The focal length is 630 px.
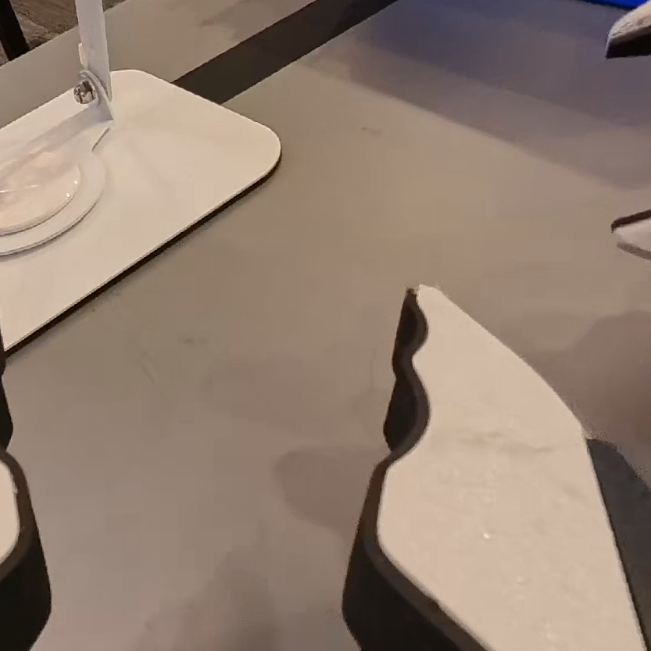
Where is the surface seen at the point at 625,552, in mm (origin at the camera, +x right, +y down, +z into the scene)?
(32, 26, 79)

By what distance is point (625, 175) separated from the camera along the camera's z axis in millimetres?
276

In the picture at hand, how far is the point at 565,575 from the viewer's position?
2.94 inches

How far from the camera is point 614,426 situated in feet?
0.664

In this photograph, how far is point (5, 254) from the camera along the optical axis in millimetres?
264

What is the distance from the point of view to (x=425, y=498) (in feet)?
0.266

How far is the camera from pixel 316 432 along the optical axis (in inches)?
8.08

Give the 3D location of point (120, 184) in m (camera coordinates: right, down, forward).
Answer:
(-0.104, -0.070, 0.298)

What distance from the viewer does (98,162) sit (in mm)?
305

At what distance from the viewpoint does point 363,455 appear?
20.0cm

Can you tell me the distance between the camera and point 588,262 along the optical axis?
0.247 m
